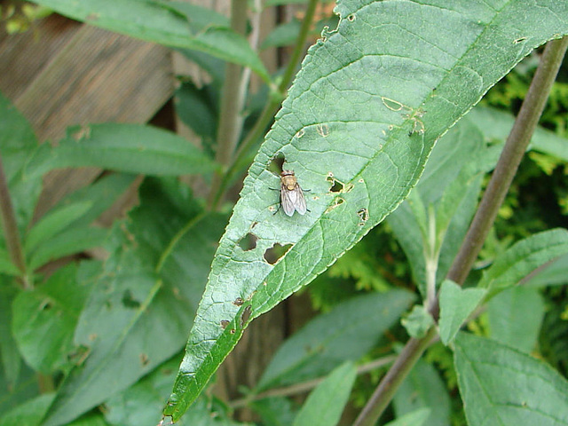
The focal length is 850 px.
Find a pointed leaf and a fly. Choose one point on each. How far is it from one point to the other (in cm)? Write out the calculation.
Pointed leaf: at (122, 151), depth ~ 22.7 cm
Fly: at (291, 194), depth ~ 14.4 cm
Gap in the image plane ~ 4.7 cm
Depth gap = 22.7 - 14.4 = 8.3 cm
Straight-line distance = sqrt(gap in the image plane**2 + depth gap**2) = sqrt(4.7**2 + 8.3**2) = 9.5 cm
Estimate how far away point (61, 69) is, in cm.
25.4
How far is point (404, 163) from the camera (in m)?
0.141
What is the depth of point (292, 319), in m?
0.334
